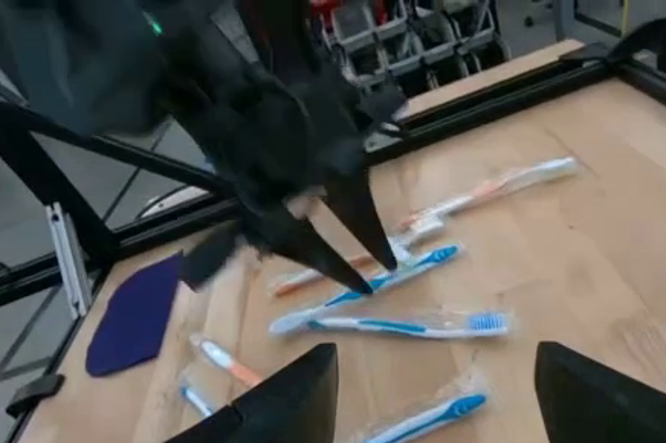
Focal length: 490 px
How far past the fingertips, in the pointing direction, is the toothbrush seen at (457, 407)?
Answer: 178mm
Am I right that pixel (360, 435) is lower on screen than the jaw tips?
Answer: Yes
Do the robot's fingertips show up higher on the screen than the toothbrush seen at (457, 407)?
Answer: Yes
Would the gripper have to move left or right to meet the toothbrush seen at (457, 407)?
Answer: Right
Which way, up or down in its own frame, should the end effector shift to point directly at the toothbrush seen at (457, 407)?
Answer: Down
